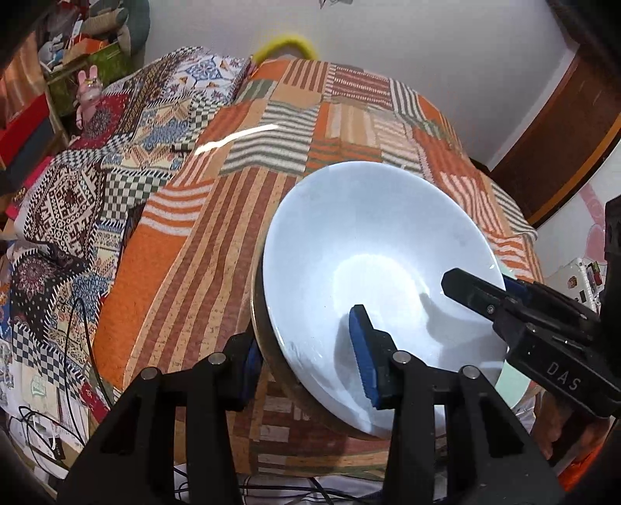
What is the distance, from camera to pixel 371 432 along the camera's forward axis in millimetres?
67

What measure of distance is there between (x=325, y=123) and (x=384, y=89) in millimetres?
393

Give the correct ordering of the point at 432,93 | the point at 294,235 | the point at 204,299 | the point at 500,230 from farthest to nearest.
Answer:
the point at 432,93
the point at 500,230
the point at 204,299
the point at 294,235

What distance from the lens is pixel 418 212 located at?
147mm

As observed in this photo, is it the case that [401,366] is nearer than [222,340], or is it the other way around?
[401,366]

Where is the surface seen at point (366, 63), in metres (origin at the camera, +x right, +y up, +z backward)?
(0.352, 1.184, -1.132)

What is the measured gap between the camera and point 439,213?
143 mm

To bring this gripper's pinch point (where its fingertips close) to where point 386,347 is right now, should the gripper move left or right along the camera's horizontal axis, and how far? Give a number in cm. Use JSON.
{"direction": "right", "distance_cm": 2.9}

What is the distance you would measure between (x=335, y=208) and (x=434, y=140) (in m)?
0.497

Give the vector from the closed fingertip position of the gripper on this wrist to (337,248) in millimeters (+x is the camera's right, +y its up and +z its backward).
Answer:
(16, 37, -11)

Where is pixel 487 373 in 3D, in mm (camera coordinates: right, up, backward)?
(103, -71, -98)

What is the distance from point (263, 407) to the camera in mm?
146

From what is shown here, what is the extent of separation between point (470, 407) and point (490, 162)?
2.793 metres

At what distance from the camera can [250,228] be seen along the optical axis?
22.9 cm

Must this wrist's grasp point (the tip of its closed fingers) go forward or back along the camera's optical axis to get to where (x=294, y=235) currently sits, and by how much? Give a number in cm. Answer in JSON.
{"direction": "back", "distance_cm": 1.8}

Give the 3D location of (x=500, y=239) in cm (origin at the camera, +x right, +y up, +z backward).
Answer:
(33.1, 2.1, -32.1)

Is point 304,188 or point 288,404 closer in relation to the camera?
point 304,188

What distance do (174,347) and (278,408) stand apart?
0.096 metres

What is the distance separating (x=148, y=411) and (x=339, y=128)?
1.451ft

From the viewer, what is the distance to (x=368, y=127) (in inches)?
16.34

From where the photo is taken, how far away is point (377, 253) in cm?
15.5

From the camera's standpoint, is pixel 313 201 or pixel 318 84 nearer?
pixel 313 201

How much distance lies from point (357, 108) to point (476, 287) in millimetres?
504

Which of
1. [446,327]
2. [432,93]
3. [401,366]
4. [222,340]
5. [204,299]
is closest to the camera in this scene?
[401,366]

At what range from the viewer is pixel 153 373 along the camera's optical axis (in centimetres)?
6.2

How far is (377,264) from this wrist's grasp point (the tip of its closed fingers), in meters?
0.056

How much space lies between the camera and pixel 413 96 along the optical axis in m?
0.614
